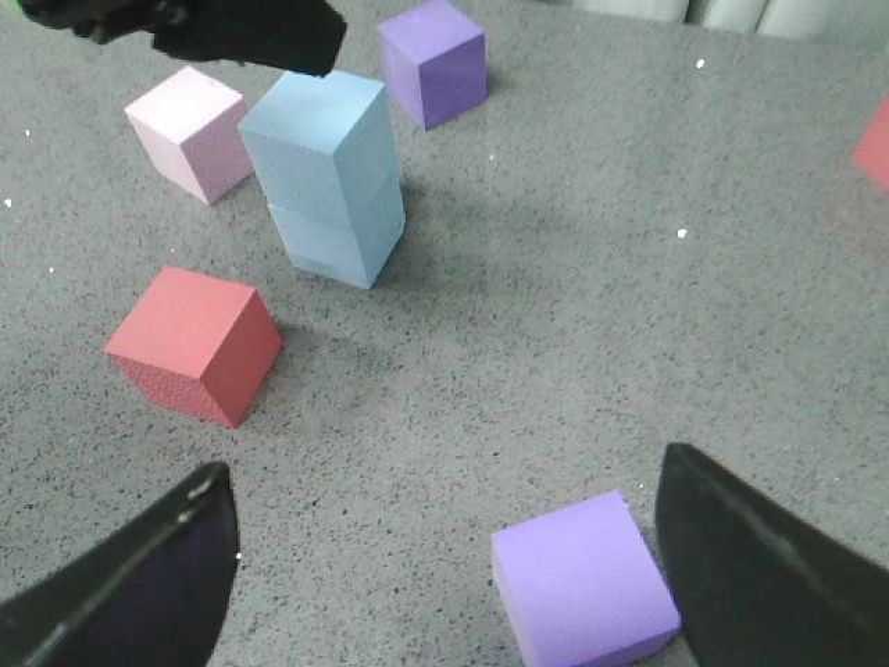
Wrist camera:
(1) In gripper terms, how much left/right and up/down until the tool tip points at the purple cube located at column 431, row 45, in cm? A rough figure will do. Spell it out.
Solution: Left by one centimetre, then up by eight centimetres.
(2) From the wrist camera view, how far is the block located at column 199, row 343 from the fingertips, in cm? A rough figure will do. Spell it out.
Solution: Twenty-eight centimetres.
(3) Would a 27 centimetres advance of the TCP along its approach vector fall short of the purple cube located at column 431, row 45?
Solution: Yes.
